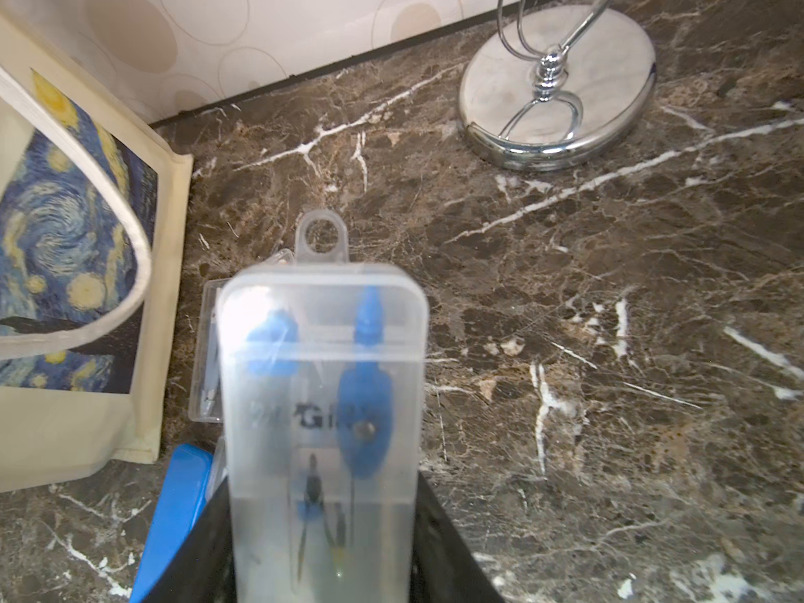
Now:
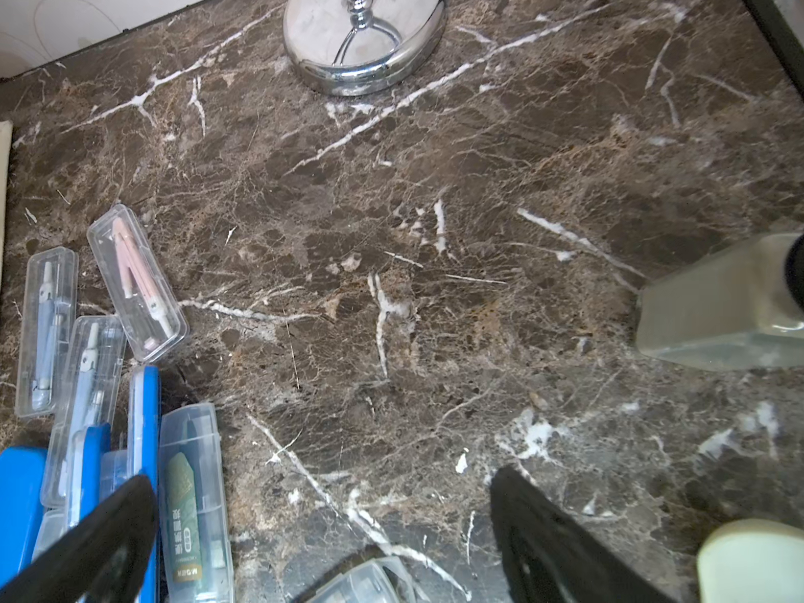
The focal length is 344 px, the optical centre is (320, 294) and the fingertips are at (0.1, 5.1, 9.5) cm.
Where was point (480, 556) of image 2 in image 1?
out of view
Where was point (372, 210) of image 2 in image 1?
[540, 296]
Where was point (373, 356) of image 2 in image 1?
[530, 449]
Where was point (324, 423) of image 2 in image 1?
[470, 502]
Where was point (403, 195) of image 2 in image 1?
[579, 286]
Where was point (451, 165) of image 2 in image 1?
[641, 264]
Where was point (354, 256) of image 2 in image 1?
[516, 341]
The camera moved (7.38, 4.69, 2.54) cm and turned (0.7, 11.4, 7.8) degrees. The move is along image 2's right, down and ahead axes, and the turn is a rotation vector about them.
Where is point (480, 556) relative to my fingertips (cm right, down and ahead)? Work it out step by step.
Match in image 1: out of view, so can't triangulate
Depth by eye ≈ 20.3 cm
Right of the camera ≈ 9.5 cm
Down from the camera ≈ 14.5 cm
Offset = (right, down, depth) - fingertips = (9.5, 14.5, 20.3) - (0.1, 5.1, 9.5) = (9.4, 9.4, 10.8) cm
Is that point where the fingertips would close? no
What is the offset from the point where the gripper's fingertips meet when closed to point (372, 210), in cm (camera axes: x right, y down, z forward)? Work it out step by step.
Match in image 1: (540, 296)
Lens distortion: small
Without the rotation = (540, 296) rotated by (-0.7, -11.4, -7.8) degrees = (452, 277)
Disparity in x = 452 - 372 = 80 px
Pixels from centre = 452 - 320 = 132 px
Depth = (focal length × move right - pixels from centre × move ahead) / disparity = (344 × 7.38 - 132 × 2.54) / 80 = (2538.72 - 335.28) / 80 = 2203.44 / 80 = 27.5 cm
Right of the camera ≈ 4.1 cm
Down from the camera ≈ -6.2 cm
Offset = (right, down, depth) - fingertips = (4.1, -6.2, 27.5) - (0.1, 5.1, 9.5) = (4.0, -11.3, 18.0) cm
Is that point where the fingertips would close? no
